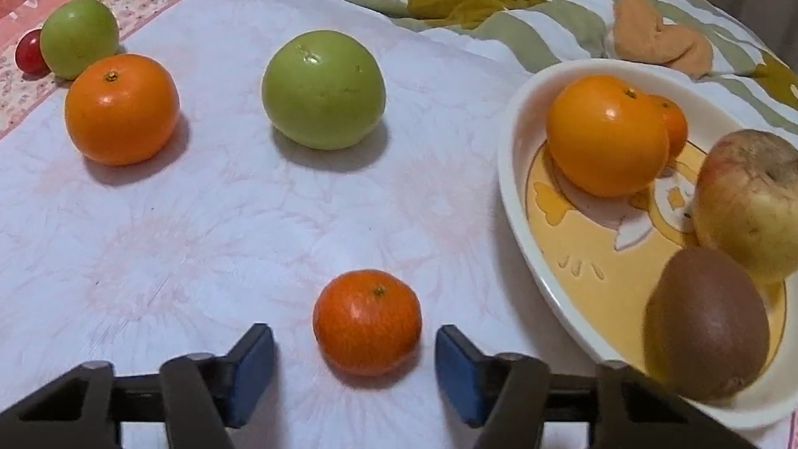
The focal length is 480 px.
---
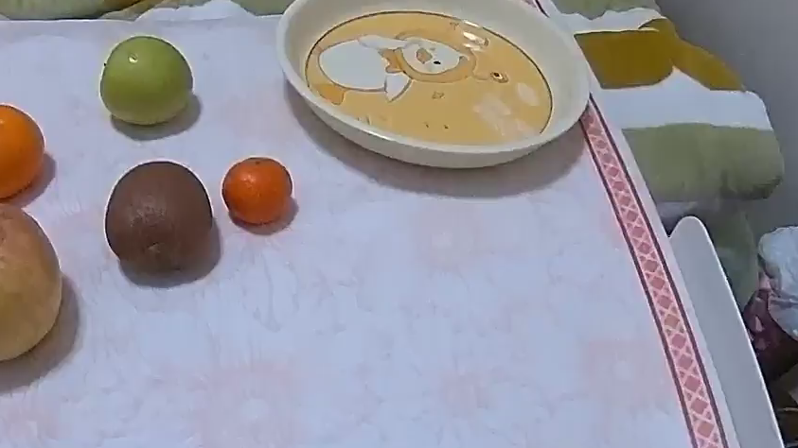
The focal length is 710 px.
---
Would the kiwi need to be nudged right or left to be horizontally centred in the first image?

left

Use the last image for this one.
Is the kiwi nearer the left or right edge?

left

